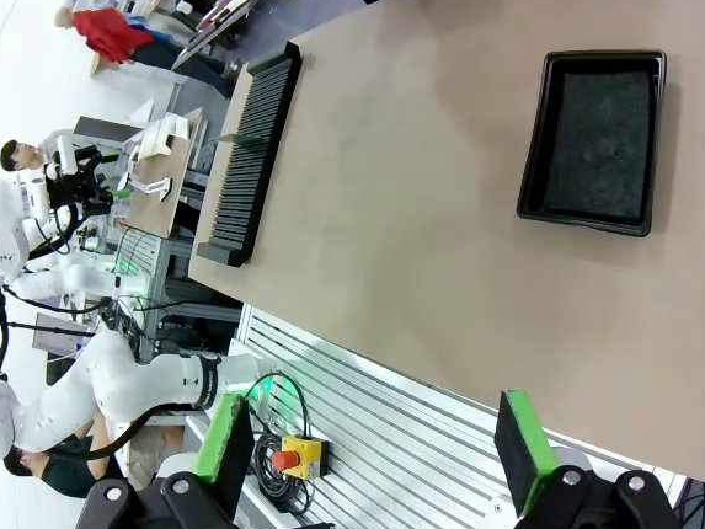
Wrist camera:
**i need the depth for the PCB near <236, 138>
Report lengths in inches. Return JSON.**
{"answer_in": 36.5}

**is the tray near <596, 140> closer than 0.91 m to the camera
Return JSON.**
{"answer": true}

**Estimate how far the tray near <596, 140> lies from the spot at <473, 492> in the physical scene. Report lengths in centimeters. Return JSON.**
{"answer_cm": 50.1}

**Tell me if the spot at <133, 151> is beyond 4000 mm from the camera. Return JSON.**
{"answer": false}

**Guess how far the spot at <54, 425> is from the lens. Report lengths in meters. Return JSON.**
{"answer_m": 0.720}

